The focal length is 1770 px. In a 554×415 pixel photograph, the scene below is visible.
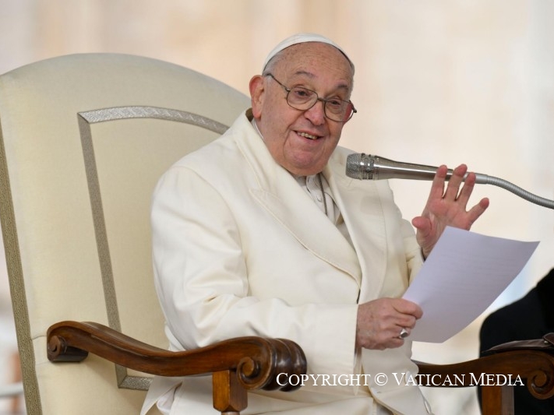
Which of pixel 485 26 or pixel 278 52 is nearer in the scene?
pixel 278 52

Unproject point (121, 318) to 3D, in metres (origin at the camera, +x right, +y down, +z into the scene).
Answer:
(-0.45, 0.32, 5.11)

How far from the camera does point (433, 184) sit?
469cm

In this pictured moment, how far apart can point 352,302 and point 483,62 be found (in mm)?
5140

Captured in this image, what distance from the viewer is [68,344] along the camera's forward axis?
4.60m

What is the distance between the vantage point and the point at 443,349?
30.6 feet

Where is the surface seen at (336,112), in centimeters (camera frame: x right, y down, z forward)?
(17, -28, 515)

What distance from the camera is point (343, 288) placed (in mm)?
4804

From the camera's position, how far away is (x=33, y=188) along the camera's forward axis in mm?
4946

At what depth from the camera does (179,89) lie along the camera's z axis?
19.2 feet

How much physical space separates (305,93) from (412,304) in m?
1.26

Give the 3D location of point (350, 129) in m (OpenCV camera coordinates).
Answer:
(0.40, -0.43, 9.69)

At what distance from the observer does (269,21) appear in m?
9.61

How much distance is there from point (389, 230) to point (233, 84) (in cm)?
428

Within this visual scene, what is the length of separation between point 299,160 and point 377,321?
46.7 inches

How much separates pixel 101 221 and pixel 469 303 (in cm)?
129

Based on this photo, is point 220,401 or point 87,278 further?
point 87,278

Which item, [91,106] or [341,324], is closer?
[341,324]

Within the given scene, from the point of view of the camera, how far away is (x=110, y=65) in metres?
5.60

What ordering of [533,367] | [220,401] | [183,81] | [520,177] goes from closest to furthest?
1. [220,401]
2. [533,367]
3. [183,81]
4. [520,177]

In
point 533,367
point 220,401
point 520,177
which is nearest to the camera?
point 220,401

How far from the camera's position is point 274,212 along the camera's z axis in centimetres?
488

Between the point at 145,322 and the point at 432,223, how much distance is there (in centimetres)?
92
